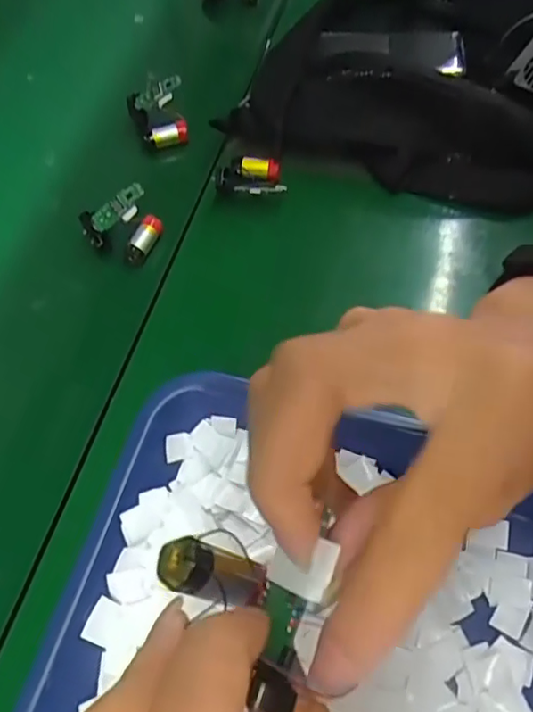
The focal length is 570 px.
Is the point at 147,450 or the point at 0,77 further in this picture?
the point at 0,77

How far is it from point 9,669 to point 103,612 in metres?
0.195

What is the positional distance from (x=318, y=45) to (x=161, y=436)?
29.9 cm

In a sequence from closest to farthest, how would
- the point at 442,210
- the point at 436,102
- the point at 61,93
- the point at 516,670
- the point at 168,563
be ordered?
the point at 168,563
the point at 516,670
the point at 436,102
the point at 442,210
the point at 61,93

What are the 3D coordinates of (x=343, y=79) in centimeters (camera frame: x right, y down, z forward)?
(5.6, -20.0, 41.1)

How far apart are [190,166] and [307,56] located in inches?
5.60

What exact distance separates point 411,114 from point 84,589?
0.360 metres

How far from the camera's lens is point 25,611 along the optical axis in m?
0.422

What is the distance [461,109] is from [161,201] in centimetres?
22.4

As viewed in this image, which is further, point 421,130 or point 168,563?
point 421,130

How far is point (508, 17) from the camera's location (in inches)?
16.95

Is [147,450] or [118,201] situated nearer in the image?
[147,450]

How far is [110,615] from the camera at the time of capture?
281mm

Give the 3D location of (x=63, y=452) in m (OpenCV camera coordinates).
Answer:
(-0.157, 0.075, 0.439)

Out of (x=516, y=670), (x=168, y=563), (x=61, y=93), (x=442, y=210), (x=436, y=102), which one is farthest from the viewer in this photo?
(x=61, y=93)

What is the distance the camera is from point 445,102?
1.241ft

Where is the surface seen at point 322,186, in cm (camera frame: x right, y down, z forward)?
(4.3, -13.1, 43.6)

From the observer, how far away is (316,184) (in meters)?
0.434

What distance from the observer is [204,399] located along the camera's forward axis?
32.9 cm

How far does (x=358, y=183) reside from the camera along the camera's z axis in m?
0.441

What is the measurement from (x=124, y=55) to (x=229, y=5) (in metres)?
0.116

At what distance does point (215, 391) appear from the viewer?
12.89 inches

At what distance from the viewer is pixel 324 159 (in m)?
0.445
